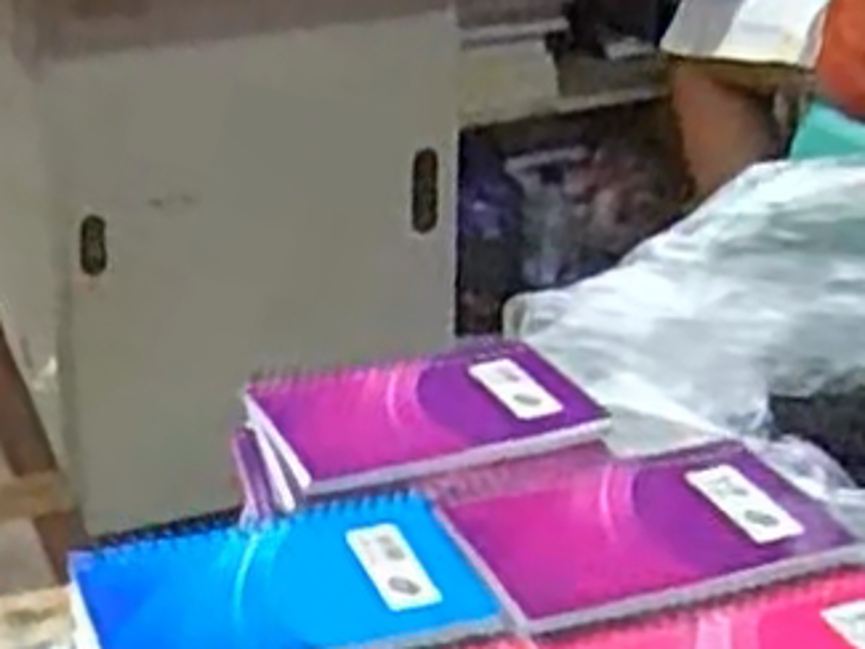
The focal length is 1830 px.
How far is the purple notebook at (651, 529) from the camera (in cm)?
66.2
